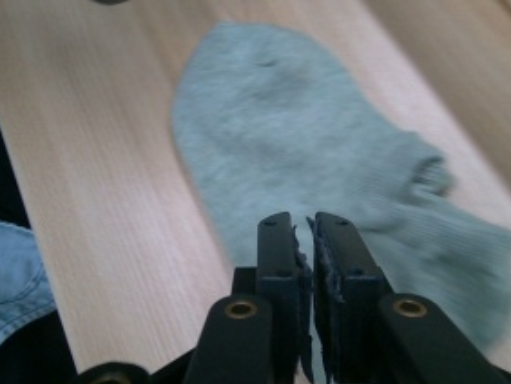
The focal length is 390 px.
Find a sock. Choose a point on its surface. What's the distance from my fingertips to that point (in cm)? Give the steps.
Where the fingertips would meet: at (300, 247), depth: about 11.2 cm
Sock: at (312, 153), depth: about 14.5 cm
Forward = object depth - fingertip depth = 14.5 - 11.2 = 3.3 cm
Right of the fingertips: about 0.7 cm
Down from the fingertips: about -3.2 cm
Total distance = sqrt(forward^2 + right^2 + down^2) = sqrt(3.3^2 + 0.7^2 + (-3.2)^2) = 4.6 cm
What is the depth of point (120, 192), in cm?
16.7
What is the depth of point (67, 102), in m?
0.183
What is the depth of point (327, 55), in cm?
16.0
